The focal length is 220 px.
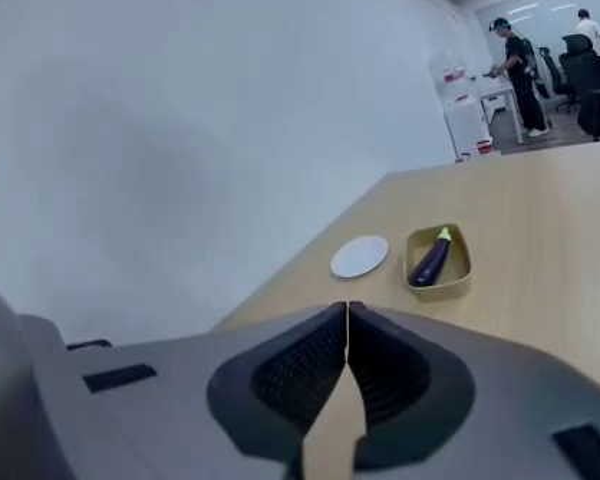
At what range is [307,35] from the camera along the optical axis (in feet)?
2.114

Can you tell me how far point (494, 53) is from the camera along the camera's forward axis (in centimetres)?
194.5

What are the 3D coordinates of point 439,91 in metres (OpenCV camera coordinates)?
(1.074, -1.157, 1.205)

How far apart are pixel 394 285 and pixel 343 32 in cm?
112.1

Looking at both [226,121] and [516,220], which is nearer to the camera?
[516,220]

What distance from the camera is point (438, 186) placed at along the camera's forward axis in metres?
0.598

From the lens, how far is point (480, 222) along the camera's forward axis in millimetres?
374

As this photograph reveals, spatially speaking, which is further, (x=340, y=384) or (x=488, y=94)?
(x=488, y=94)

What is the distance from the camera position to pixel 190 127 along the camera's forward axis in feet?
1.737

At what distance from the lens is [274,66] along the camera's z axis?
2.000 ft

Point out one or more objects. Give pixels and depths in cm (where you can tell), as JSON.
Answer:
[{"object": "bowl", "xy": [457, 279]}, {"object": "eggplant", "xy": [431, 259], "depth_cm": 33.6}]

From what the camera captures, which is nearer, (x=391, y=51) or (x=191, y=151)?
(x=191, y=151)

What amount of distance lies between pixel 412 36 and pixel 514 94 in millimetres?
1868

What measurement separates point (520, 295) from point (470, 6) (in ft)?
16.803

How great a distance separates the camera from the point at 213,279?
0.617 metres

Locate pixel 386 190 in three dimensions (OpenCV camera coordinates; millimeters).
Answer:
(339, -190, 789)

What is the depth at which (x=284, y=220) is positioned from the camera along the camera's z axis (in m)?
0.710

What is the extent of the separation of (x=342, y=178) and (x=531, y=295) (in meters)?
0.714
